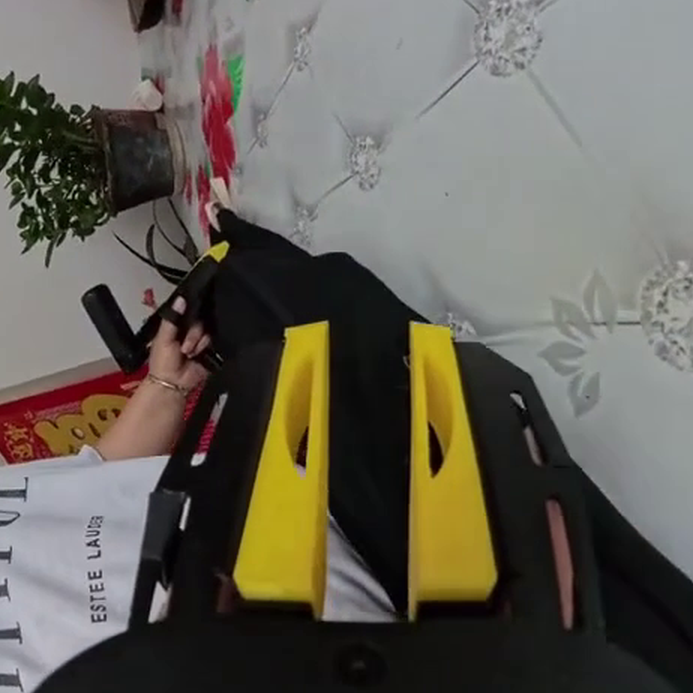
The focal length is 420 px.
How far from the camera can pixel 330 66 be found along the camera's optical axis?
1.101 feet

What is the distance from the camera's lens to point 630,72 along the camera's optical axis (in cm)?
13.2

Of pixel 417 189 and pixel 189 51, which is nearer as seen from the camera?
pixel 417 189

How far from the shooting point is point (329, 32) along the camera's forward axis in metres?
0.322

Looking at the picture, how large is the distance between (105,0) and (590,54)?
76.65 inches

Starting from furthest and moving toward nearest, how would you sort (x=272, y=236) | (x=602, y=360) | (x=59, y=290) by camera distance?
1. (x=59, y=290)
2. (x=272, y=236)
3. (x=602, y=360)

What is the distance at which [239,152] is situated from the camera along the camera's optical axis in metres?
0.631

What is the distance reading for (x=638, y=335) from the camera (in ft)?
0.550

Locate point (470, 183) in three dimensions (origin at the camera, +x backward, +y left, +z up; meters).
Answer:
(-0.238, -0.075, 0.099)

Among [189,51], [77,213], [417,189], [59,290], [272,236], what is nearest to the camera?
[417,189]

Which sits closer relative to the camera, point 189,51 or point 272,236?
point 272,236

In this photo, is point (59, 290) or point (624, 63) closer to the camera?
point (624, 63)

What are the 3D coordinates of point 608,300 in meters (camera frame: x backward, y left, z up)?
(-0.178, -0.125, 0.022)

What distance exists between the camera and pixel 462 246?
261 mm

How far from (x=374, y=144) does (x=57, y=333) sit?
214.5 centimetres

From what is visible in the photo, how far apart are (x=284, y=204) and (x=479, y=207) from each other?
33.5 cm

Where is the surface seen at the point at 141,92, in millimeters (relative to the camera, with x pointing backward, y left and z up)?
(-1385, 818, 1006)

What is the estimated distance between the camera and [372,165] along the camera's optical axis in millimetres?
326

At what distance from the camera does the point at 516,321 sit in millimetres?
236

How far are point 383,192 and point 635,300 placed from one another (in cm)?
21.5

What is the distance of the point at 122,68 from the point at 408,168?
5.968ft

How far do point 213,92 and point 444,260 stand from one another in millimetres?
660

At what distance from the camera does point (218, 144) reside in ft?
2.398
